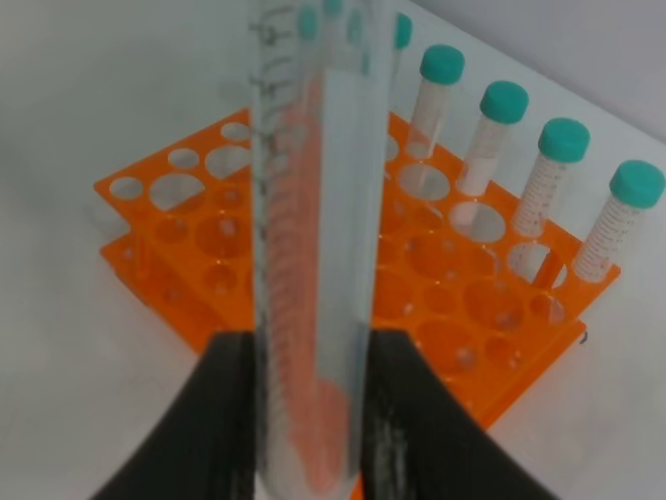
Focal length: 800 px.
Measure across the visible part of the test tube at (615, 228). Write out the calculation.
Physical size ≈ 6.4 cm
Opposite edges: (589, 281), (648, 163)
Apparent size = √((648 − 589)² + (281 − 163)²) = 132 px
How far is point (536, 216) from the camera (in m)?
0.397
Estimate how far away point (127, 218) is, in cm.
38.7
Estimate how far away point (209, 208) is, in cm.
39.5
